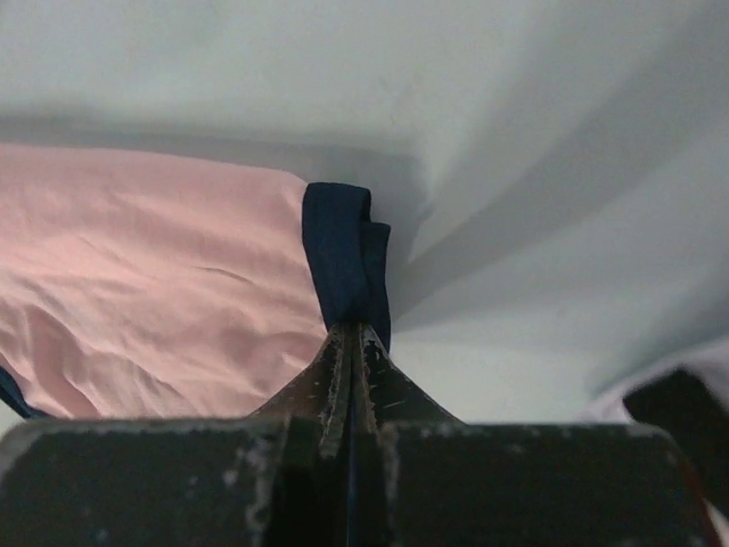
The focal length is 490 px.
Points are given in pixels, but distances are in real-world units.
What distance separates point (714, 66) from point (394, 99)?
roughly 0.07 m
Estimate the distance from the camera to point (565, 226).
roughly 0.12 m
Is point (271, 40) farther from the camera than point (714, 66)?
yes
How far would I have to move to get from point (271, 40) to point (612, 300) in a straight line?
roughly 0.11 m
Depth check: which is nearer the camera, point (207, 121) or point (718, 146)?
point (718, 146)
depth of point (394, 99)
roughly 0.12 m
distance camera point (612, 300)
roughly 0.13 m
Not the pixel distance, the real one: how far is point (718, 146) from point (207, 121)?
roughly 0.12 m
